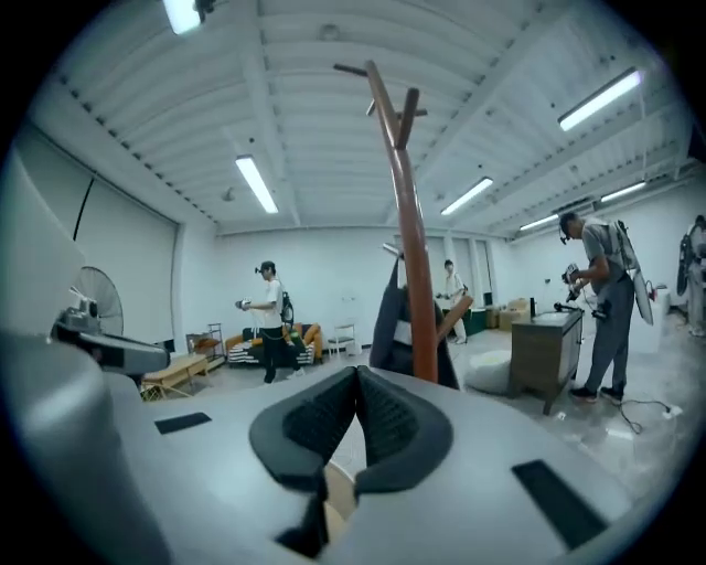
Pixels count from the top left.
Quick one: depth of pixel (391, 236)?
A) 16.2 metres
B) 10.6 metres
C) 4.6 metres
D) 7.0 metres
C)
From the viewpoint of this shot, is pixel (265, 164) under 0.9 metres away?
A) No
B) Yes
A)
What depth does the camera see pixel (270, 323) at?
A) 1.0 metres
B) 2.1 metres
B)
